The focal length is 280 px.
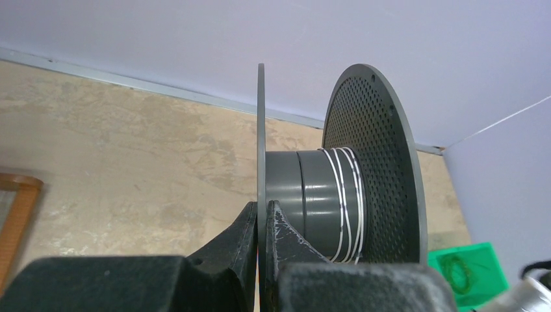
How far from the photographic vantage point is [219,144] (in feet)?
1.783

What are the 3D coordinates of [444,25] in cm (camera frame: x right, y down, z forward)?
(28.4, -23.0, 47.5)

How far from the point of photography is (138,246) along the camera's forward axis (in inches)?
16.32

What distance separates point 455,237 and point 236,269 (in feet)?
2.742

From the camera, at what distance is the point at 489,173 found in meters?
0.766

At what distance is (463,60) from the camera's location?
55.2 cm

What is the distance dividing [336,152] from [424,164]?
72.0cm

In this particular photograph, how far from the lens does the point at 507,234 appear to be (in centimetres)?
70.7

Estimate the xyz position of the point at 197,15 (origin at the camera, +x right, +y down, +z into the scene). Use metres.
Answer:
(-0.130, -0.226, 0.438)

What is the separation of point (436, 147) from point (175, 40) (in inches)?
31.61

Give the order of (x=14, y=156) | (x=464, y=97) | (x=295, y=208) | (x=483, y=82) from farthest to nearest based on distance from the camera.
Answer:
(x=464, y=97)
(x=483, y=82)
(x=14, y=156)
(x=295, y=208)

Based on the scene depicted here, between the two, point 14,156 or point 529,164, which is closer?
point 14,156

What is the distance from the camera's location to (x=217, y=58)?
518mm

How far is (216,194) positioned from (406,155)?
41.6 cm

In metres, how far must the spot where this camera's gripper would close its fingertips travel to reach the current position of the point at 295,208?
0.022

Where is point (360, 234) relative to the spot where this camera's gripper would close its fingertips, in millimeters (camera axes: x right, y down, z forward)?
(55, 19, 14)

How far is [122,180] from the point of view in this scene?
44.2 centimetres

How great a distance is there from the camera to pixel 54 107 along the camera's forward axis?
444 millimetres

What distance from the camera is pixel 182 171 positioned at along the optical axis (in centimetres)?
49.1

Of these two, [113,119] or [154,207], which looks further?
[113,119]

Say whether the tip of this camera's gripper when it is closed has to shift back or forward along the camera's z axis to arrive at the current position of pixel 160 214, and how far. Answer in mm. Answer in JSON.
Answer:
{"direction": "forward", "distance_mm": 297}

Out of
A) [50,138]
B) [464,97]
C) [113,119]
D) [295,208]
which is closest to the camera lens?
[295,208]

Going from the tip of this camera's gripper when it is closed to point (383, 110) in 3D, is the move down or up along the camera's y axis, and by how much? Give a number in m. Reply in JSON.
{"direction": "up", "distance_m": 0.050}

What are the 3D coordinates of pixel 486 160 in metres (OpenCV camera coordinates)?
(0.583, 0.004, 0.777)

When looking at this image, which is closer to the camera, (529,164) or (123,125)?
(123,125)

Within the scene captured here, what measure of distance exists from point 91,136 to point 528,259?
96.4 cm

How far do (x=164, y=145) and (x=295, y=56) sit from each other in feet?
0.950
